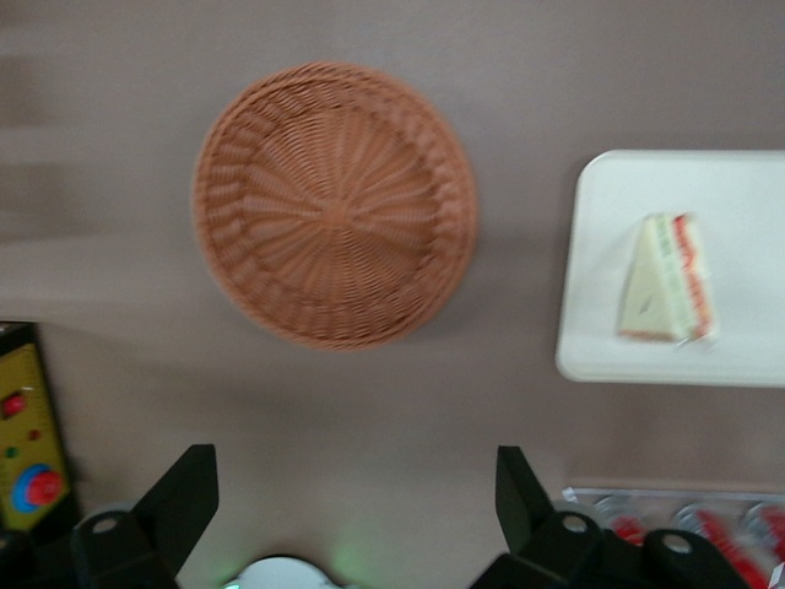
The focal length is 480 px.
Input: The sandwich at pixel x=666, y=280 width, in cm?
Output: 8.0 cm
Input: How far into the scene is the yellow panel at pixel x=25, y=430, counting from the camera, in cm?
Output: 59.4 cm
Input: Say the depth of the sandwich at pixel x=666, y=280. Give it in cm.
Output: 52.0 cm
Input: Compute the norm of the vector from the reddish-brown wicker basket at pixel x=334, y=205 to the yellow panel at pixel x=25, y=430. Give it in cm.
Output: 48.4 cm
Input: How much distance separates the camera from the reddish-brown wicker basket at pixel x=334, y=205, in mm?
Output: 524 mm
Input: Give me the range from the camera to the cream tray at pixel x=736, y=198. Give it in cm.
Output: 50.9 cm
